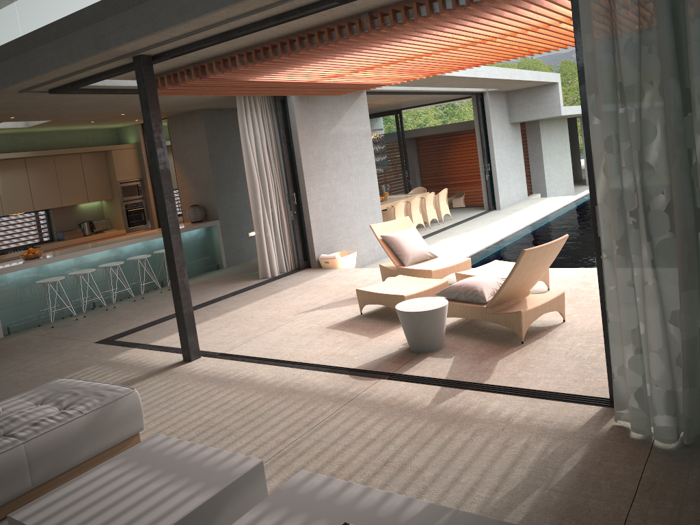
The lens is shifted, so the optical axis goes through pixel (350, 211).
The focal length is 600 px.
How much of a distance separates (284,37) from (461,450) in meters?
3.94

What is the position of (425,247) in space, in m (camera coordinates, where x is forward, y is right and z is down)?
(8.01, 1.00, 0.48)

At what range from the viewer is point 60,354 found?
267 inches

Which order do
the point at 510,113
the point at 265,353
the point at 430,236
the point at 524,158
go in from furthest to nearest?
the point at 524,158
the point at 510,113
the point at 430,236
the point at 265,353

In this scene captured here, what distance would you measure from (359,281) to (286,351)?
9.15 ft

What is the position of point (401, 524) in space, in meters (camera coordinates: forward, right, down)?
(2.49, 0.21, 1.29)

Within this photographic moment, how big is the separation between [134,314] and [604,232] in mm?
6738

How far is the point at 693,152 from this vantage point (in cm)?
313

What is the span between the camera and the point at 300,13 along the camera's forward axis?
466cm

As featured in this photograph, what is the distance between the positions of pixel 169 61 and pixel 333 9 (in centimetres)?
212

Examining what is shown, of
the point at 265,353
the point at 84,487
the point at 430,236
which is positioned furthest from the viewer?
the point at 430,236

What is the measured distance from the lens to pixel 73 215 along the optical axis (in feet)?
38.3

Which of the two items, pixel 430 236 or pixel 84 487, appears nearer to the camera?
pixel 84 487

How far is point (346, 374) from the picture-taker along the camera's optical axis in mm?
4952

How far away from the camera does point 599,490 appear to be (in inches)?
116

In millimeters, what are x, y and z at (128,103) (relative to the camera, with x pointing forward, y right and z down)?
(8884, -3252, -1592)

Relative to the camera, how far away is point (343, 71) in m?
7.22

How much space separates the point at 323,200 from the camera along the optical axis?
10.3 metres

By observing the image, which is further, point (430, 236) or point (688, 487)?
point (430, 236)

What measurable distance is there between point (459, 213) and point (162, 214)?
1221cm

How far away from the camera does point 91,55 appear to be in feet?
17.5

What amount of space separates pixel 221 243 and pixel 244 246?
582 mm

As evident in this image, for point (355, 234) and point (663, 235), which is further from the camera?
point (355, 234)
